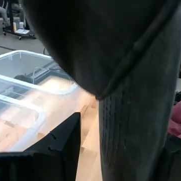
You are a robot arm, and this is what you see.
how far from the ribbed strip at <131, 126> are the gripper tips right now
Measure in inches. 1.7
